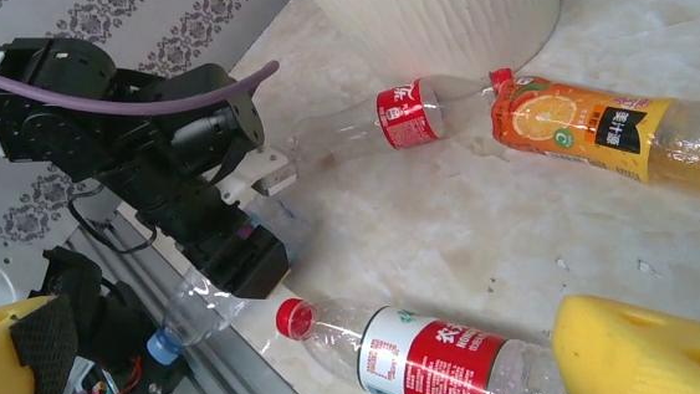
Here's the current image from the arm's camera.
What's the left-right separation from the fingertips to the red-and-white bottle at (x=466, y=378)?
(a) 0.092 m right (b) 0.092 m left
a

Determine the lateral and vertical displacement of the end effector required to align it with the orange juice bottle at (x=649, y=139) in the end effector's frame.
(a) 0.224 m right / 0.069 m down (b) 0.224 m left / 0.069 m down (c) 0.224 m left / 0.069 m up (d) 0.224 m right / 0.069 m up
a

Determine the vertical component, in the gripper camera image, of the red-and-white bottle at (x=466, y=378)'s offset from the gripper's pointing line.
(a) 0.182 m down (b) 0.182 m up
a

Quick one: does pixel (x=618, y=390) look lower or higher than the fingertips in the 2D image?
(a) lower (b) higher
a

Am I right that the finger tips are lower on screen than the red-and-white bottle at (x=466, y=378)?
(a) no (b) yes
a

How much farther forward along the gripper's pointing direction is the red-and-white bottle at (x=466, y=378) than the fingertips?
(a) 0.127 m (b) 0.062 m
a

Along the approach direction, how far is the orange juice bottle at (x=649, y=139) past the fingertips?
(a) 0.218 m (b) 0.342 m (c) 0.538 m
a

